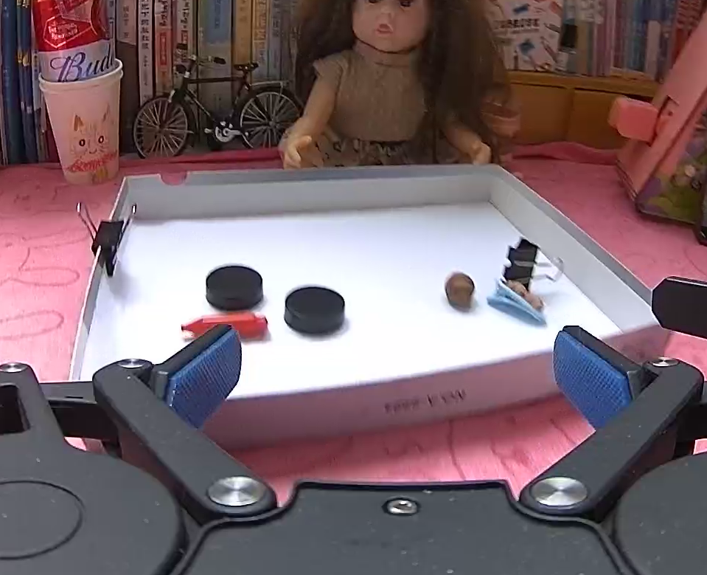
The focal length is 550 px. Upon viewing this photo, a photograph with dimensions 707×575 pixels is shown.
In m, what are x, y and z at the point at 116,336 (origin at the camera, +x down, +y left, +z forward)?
(0.029, 0.125, 0.271)

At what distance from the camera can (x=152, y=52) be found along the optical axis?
47.7 centimetres

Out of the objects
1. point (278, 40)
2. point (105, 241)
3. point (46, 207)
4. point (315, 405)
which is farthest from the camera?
point (278, 40)

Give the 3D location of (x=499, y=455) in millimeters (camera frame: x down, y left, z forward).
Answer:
(77, -63, 234)

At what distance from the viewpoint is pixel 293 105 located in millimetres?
521

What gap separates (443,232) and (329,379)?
18.0cm

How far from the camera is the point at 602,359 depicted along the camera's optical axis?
109mm

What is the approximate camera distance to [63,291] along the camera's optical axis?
1.016 ft

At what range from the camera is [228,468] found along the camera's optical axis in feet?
0.230

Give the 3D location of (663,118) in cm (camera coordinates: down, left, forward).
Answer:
(-15.2, -29.4, 44.3)

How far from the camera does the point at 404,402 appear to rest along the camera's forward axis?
23.3 cm

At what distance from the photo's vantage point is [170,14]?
0.468 m

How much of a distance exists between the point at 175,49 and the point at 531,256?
38.6cm

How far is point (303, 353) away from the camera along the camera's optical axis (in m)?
0.285

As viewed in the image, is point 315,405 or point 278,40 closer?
point 315,405

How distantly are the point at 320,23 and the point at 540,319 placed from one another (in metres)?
0.307

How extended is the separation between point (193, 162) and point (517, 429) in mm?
380

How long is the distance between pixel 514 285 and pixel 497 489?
27.5 centimetres

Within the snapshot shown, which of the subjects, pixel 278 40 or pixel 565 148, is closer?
pixel 278 40

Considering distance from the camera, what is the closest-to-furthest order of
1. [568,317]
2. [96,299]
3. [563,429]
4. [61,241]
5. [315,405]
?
1. [315,405]
2. [563,429]
3. [96,299]
4. [568,317]
5. [61,241]

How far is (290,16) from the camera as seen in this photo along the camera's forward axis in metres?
0.494

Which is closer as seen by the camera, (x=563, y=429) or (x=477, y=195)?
(x=563, y=429)

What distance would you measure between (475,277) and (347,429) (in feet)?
0.543
